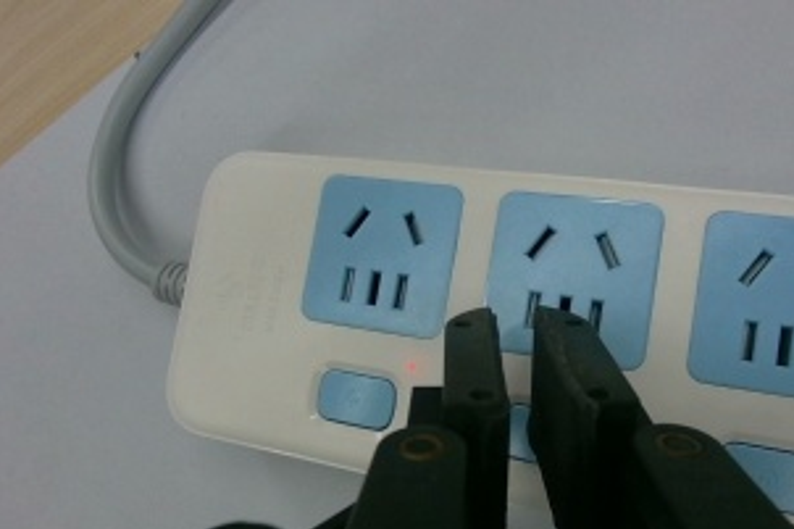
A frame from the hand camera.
Input: Moving the power strip only sideways to close the gap with the blue button located at (353, 396), does it go left or right?
[A] left [B] right
Output: [A] left
Input: If the power strip should be pushed away from the blue button located at (353, 396), do the fingers go on its left or right side in the camera image?
[A] right [B] left
Output: [B] left
Input: If a level laser beam moves downward across the image from its top, which of the blue button located at (353, 396) or the power strip does it cross first?
[A] the blue button [B] the power strip
Output: [B] the power strip
